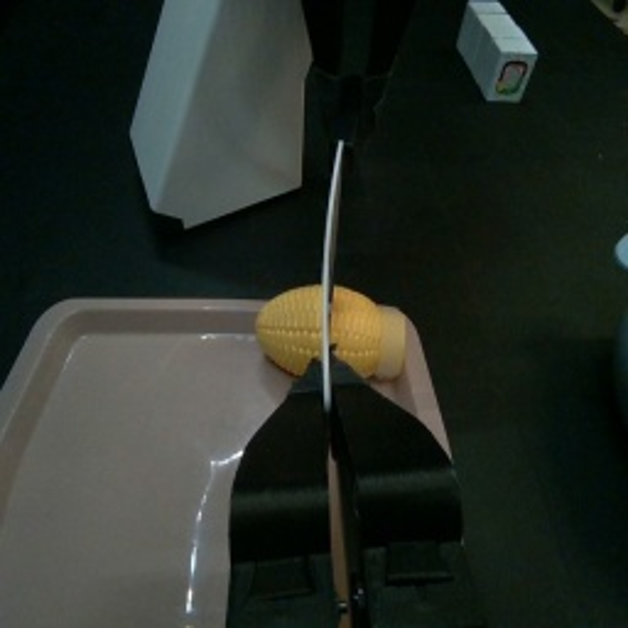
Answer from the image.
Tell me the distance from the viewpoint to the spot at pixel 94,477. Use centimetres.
about 16.1 centimetres
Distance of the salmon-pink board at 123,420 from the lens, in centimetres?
about 17.4 centimetres
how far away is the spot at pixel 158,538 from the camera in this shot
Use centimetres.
about 15.1 centimetres
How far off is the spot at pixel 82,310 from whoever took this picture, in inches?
about 7.4 inches
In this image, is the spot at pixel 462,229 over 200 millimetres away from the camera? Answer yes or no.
yes
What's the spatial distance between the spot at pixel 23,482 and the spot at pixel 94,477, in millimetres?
about 28 millimetres
